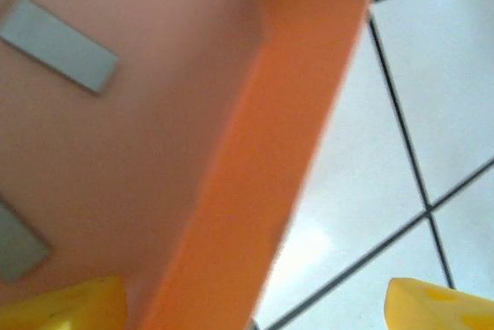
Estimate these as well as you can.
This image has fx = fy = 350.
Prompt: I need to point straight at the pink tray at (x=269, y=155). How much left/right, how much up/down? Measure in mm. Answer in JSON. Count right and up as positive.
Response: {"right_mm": 4, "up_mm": 32}

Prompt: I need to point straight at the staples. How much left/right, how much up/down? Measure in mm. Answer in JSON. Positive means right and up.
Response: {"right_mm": -55, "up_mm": 60}

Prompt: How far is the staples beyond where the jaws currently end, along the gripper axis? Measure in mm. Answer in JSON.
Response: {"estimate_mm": 30}

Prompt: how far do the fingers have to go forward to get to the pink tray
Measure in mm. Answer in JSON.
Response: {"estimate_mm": 20}

